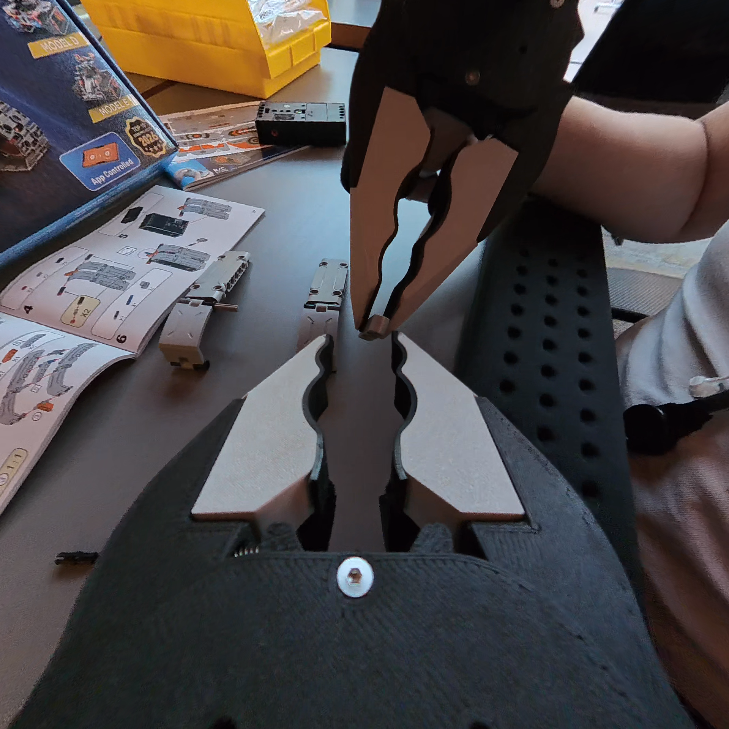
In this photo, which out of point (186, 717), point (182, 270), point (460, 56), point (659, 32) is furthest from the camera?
point (659, 32)

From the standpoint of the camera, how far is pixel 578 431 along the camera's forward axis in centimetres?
17.0

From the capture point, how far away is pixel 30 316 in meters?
0.22

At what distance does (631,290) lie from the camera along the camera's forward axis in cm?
39.7

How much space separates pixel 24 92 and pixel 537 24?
33.1 centimetres

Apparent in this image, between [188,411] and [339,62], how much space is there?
669mm

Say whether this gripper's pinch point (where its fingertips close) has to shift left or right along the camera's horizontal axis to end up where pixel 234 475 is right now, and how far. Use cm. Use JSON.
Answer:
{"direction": "left", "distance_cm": 3.0}

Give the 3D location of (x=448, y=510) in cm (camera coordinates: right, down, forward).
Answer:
(1.8, 3.1, 6.4)

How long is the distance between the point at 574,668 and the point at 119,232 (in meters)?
0.38

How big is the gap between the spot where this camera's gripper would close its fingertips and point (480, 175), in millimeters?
89

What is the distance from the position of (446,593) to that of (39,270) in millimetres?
344

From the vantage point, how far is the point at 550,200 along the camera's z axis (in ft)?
0.96

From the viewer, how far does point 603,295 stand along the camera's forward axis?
230 mm

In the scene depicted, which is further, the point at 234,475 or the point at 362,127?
the point at 362,127

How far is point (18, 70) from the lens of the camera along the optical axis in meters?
0.22

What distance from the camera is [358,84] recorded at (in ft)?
0.41

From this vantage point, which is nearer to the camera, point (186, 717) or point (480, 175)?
point (186, 717)

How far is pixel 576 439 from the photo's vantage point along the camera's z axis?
16.8 centimetres

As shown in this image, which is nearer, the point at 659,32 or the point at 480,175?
the point at 480,175

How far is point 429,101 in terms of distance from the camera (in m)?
0.14

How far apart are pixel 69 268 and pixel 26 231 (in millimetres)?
31

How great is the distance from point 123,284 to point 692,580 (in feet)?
1.33

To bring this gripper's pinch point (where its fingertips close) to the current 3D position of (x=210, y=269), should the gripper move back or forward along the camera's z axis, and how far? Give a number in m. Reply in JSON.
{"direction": "forward", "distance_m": 0.086}

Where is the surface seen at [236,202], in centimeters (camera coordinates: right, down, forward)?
(-13.0, -16.5, 31.0)

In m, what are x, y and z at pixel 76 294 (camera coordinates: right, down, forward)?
(-0.213, -0.052, 0.226)

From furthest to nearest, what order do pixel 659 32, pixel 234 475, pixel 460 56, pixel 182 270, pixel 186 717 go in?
pixel 659 32
pixel 182 270
pixel 460 56
pixel 234 475
pixel 186 717

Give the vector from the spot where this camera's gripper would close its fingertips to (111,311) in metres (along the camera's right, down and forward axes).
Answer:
(-0.181, -0.024, 0.066)
